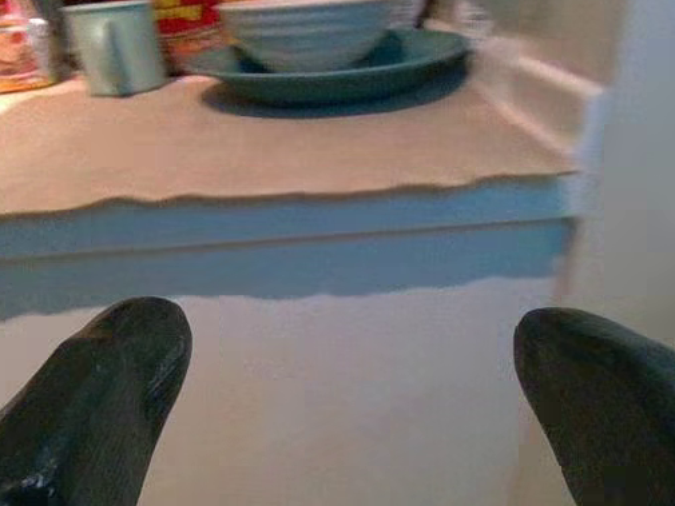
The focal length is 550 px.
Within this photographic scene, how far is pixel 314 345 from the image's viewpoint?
330 mm

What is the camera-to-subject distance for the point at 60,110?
431mm

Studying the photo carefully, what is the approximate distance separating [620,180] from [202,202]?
21.5cm

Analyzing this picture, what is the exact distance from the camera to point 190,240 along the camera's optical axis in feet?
0.916

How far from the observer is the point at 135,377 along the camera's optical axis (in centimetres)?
7.5

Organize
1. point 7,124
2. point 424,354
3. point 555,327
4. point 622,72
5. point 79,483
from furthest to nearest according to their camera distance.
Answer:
point 7,124 → point 424,354 → point 622,72 → point 555,327 → point 79,483

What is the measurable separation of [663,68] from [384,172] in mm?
136

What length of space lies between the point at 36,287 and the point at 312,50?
0.883 ft

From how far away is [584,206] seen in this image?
296 mm

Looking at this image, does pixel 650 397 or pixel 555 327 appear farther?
pixel 555 327

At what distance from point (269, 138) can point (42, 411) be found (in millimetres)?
290

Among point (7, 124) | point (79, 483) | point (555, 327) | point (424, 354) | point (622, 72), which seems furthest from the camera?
point (7, 124)

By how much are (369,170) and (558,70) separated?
115 millimetres

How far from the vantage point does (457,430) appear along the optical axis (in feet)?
1.256

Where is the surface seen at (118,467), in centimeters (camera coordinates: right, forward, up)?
(-2.9, 7.0, -2.9)

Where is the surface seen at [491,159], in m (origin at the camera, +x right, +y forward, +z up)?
(0.078, 0.284, 0.048)

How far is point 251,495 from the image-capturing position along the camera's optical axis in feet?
1.288

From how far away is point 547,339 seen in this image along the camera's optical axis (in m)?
0.091

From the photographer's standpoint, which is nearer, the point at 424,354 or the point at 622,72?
the point at 622,72

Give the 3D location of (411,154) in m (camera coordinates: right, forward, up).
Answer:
(0.039, 0.299, 0.053)

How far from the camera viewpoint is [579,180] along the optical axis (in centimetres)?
28.7

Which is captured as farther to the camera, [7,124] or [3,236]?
[7,124]

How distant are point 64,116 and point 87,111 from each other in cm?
1.7
